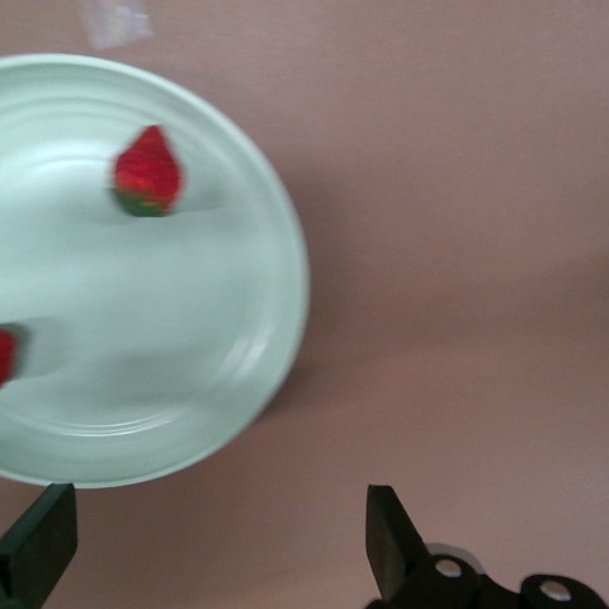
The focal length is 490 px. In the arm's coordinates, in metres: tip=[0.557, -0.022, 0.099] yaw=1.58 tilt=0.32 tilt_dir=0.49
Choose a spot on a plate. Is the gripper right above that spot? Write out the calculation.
Plate: pixel (161, 324)
Going straight down, the gripper lands at: (204, 362)
Offset right in the image ≈ -0.021 m
Offset up in the image ≈ 0.022 m
Image right, in the arm's axes = (cos(yaw), sin(yaw)) = (cos(1.58), sin(1.58)) = (-0.009, 1.000)
Image up, in the arm's axes = (-sin(yaw), cos(yaw)) = (-1.000, -0.009)
Move = offset right × image right + offset up × image up = -0.021 × (-0.009, 1.000) + 0.022 × (-1.000, -0.009) = (-0.022, -0.021) m
Target = tip + move = (0.557, -0.022) + (-0.022, -0.021) = (0.535, -0.043) m
Length of the move = √((-0.022)² + (-0.021)²) = 0.030 m
Lined up (within 0.02 m)? 0.030 ≥ 0.02, so no
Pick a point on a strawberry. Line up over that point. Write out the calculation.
Strawberry: pixel (146, 171)
Going straight down, the gripper lands at: (204, 362)
Offset right in the image ≈ -0.019 m
Offset up in the image ≈ 0.098 m
Image right, in the arm's axes = (cos(yaw), sin(yaw)) = (cos(1.58), sin(1.58)) = (-0.009, 1.000)
Image up, in the arm's axes = (-sin(yaw), cos(yaw)) = (-1.000, -0.009)
Move = offset right × image right + offset up × image up = -0.019 × (-0.009, 1.000) + 0.098 × (-1.000, -0.009) = (-0.098, -0.020) m
Target = tip + move = (0.557, -0.022) + (-0.098, -0.020) = (0.459, -0.042) m
Length of the move = √((-0.098)² + (-0.020)²) = 0.100 m
Already lined up (within 0.02 m)? 0.100 ≥ 0.02, so no
